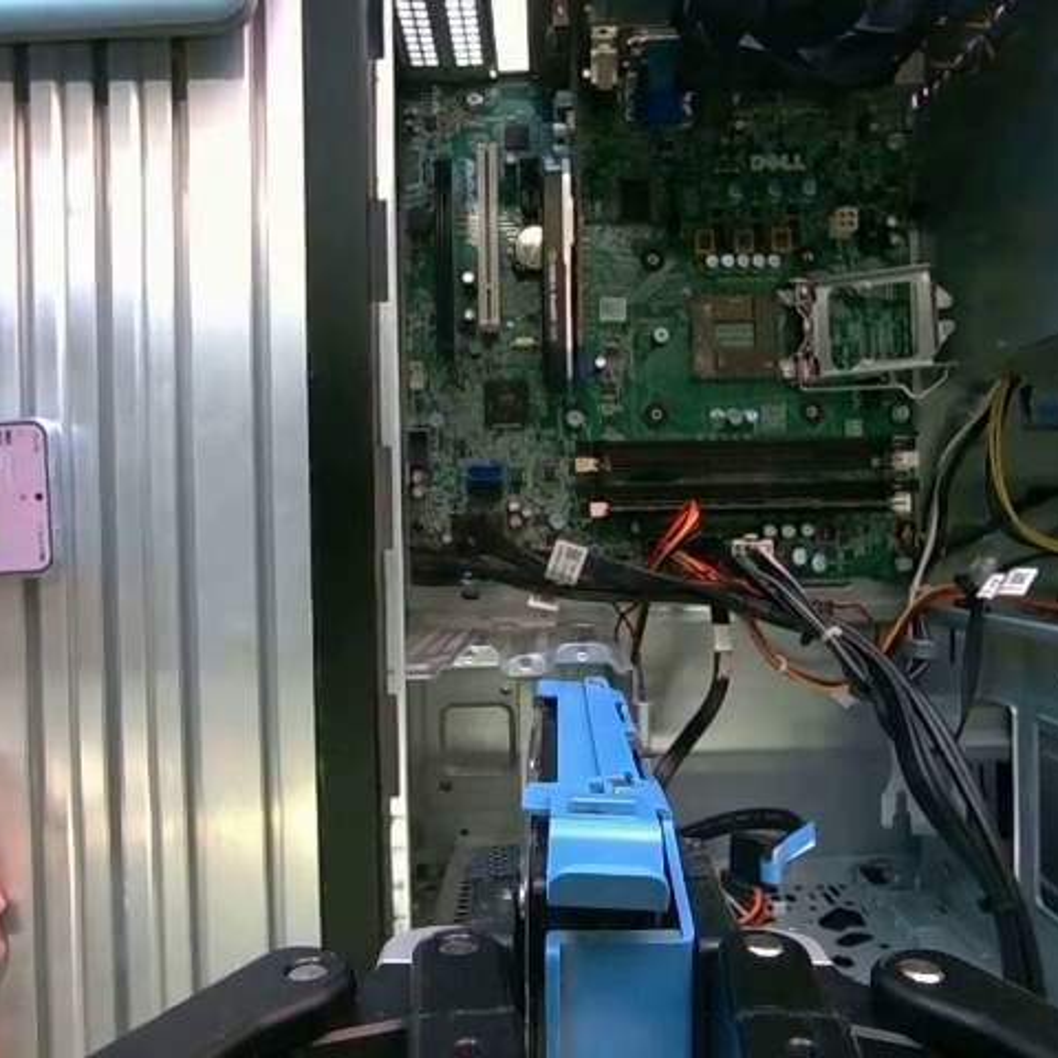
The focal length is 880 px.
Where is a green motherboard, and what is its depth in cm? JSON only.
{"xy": [671, 402], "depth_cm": 41.9}
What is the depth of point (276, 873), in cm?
43.9
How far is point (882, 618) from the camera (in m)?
0.42
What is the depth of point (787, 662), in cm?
43.4
